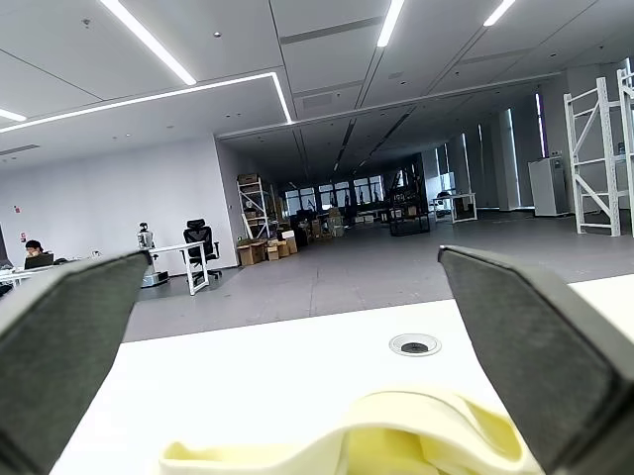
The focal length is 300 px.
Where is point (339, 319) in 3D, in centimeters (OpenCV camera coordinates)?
(4.3, 12.8, 55.4)

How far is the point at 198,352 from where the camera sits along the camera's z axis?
47.4 centimetres

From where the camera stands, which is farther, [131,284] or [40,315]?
[131,284]

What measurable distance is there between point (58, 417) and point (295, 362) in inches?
13.93

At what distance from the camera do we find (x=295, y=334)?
499mm

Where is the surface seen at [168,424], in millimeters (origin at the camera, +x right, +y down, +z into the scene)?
(-146, 173, 300)

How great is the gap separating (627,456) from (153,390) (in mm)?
435

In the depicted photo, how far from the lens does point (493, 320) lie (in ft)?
0.233

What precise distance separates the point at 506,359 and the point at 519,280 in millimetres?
21

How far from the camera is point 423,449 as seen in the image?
0.180 metres

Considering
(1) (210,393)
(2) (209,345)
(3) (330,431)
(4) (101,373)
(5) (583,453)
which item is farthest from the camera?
(2) (209,345)

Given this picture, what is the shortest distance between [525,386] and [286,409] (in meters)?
0.274

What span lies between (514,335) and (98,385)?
9.7 cm

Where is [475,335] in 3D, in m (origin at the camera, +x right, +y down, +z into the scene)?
(0.043, 0.023, 0.080)

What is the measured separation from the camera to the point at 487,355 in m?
0.076

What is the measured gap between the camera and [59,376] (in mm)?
61

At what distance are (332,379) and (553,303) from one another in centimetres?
31.7

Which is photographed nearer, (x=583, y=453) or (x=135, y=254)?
(x=583, y=453)

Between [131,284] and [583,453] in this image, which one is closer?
[583,453]

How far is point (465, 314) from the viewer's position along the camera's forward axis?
0.083 meters

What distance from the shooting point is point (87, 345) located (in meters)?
0.068

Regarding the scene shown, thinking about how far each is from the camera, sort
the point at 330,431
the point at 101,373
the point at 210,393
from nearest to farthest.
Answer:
the point at 101,373 → the point at 330,431 → the point at 210,393

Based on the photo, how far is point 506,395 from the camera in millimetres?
71
